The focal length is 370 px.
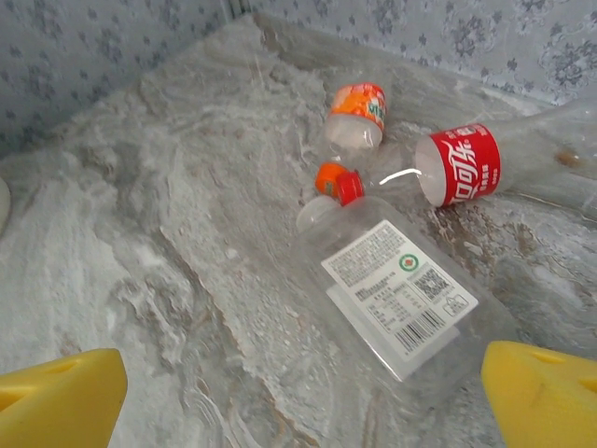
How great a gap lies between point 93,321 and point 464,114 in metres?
0.42

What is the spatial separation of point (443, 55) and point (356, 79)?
0.380 feet

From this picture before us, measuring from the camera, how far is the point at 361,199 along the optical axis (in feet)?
0.92

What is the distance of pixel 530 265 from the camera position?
0.932ft

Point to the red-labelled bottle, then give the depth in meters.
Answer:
(466,163), 0.284 meters

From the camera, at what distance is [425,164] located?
0.973ft

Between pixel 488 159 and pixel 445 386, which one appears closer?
pixel 445 386

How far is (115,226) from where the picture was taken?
372 mm

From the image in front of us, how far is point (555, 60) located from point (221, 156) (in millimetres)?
372

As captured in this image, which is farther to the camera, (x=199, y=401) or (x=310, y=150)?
(x=310, y=150)

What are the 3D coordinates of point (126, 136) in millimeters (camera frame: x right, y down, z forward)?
(-221, -112, 461)

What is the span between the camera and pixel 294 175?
0.38 meters

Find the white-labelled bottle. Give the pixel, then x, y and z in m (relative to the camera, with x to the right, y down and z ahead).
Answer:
(396, 298), at (0.062, 0.047, 0.232)

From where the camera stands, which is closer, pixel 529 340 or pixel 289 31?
pixel 529 340

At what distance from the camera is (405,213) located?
1.085 feet

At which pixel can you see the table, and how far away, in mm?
[187, 233], 353 mm

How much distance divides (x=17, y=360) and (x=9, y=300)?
0.07 m

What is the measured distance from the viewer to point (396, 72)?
461 mm

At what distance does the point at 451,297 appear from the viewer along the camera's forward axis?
224 millimetres

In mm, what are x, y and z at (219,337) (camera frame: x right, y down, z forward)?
(-63, 89, 286)
